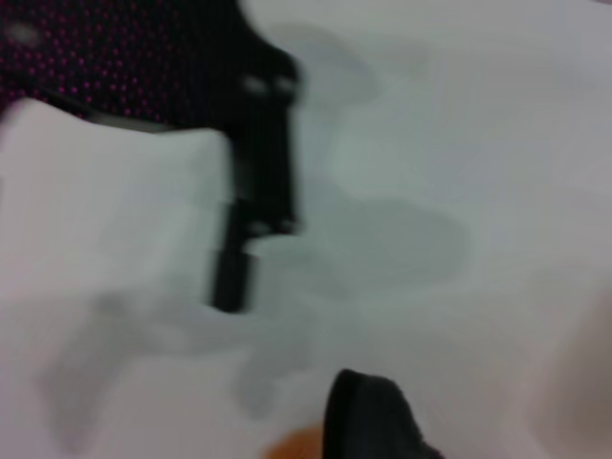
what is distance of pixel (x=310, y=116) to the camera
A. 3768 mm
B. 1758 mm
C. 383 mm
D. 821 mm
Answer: C
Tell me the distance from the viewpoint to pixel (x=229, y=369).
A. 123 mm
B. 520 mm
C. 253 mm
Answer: C
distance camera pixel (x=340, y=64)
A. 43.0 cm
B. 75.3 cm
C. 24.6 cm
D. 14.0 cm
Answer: A
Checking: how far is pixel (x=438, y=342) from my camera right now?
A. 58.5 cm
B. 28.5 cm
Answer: B
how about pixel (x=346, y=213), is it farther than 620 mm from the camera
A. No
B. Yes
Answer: A
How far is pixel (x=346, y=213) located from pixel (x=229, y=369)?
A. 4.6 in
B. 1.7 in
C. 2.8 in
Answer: A
